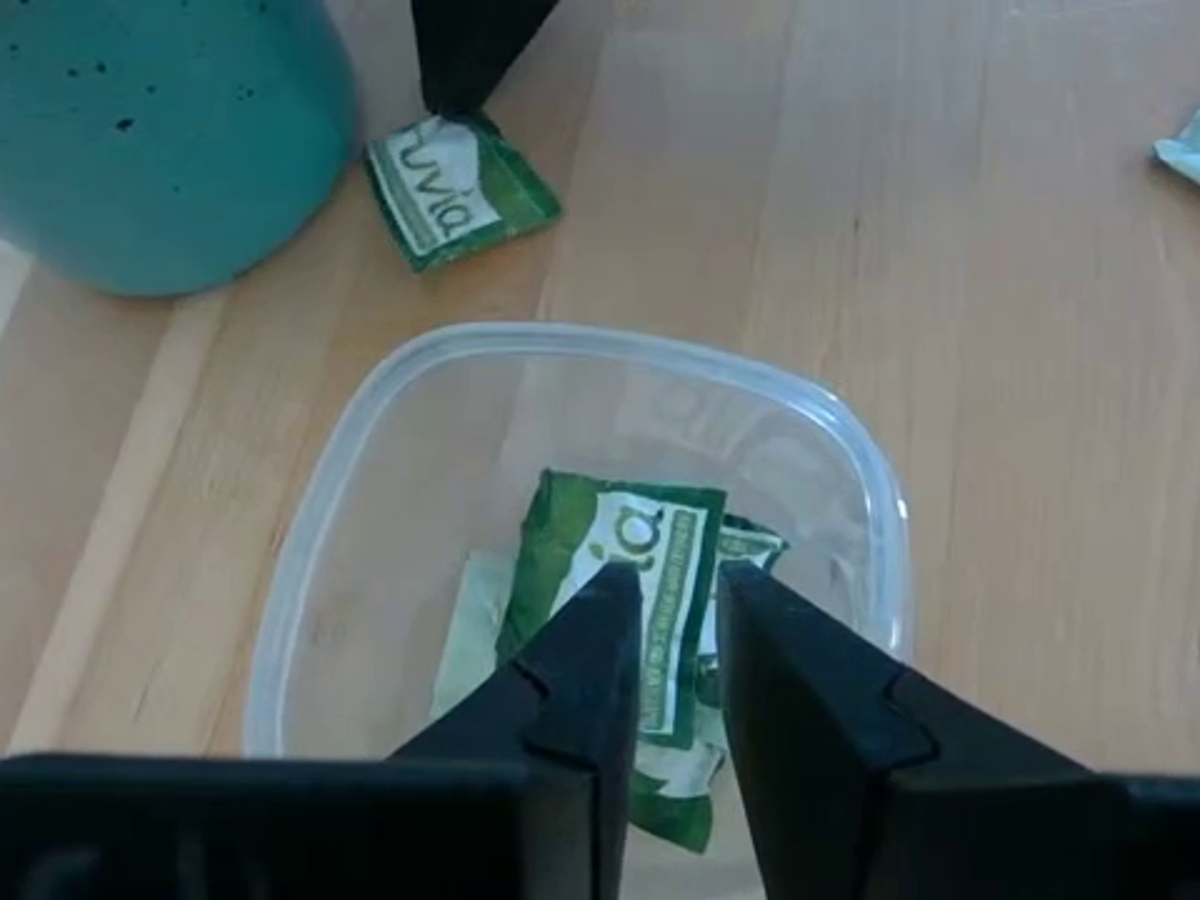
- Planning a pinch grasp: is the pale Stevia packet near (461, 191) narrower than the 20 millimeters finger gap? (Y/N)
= N
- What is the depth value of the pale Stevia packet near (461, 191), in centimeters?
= 19.9
